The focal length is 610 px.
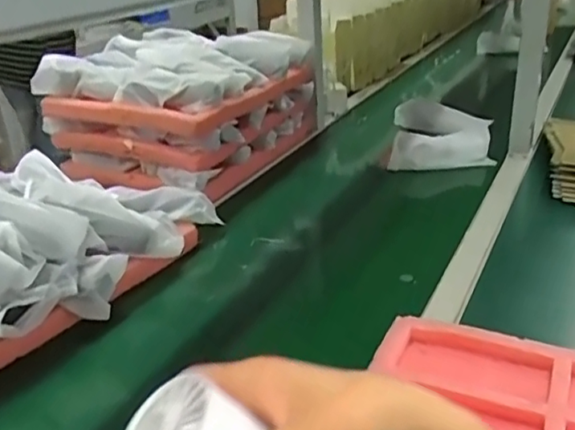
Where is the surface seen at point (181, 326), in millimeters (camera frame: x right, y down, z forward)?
(-147, 155, 839)

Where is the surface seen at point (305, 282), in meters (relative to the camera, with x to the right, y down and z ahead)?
(0.047, 0.177, 1.584)

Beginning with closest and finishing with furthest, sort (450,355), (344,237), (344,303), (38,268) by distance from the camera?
(450,355) < (38,268) < (344,237) < (344,303)

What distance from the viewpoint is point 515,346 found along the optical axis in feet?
1.974

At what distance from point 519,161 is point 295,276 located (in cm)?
65.2

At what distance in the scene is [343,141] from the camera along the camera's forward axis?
146.6cm

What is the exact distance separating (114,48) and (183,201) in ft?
1.462

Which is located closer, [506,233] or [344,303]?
[506,233]

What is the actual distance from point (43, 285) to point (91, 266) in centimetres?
7.0

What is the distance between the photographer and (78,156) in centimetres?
111.1

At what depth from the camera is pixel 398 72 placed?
1.722 metres

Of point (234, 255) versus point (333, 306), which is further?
point (333, 306)

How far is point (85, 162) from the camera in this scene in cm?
110.8

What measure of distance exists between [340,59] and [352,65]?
3.1 cm

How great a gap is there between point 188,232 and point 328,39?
781mm

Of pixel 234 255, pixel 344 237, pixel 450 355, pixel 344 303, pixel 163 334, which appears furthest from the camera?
pixel 344 303

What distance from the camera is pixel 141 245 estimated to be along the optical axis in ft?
2.646

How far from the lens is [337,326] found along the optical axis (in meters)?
1.714

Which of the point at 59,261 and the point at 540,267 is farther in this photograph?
the point at 540,267

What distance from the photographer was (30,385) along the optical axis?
2.260ft

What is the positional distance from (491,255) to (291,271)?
62.0 centimetres

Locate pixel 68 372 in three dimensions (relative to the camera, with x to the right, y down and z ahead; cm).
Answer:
(-25.8, 18.6, 71.6)

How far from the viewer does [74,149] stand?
1.102m
